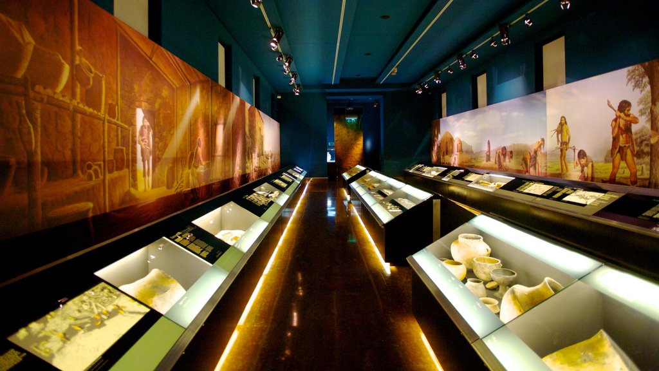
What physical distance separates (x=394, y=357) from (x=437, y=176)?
783cm

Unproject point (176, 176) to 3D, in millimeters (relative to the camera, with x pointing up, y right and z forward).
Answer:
(113, -1846, 3635)

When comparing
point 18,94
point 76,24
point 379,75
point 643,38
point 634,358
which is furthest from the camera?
point 379,75

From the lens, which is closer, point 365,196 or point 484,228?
point 484,228

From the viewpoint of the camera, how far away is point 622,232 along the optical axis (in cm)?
310

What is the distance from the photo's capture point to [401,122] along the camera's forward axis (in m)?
13.1

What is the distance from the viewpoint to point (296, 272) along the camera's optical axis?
12.8 feet

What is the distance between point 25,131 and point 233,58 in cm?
564

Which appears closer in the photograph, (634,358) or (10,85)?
(634,358)

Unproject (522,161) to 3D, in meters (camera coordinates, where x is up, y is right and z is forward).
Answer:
(0.56, 4.46, 6.96)

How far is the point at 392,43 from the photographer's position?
8.16 metres

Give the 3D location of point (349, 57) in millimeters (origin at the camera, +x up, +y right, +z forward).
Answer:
(3973, 631, 9359)

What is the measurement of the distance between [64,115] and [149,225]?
3.04ft

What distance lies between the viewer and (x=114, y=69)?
251 cm

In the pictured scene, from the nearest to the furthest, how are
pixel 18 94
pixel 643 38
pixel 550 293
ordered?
pixel 550 293, pixel 18 94, pixel 643 38

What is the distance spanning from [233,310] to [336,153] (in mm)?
15950

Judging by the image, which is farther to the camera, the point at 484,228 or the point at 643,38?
the point at 643,38

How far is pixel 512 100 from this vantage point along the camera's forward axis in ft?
23.5

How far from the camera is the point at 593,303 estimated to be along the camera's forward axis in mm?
1231

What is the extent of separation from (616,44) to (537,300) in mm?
5888

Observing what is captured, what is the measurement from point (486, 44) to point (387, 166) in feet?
21.3

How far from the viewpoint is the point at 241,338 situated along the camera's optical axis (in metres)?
2.46

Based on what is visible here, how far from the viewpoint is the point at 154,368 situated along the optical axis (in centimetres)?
116
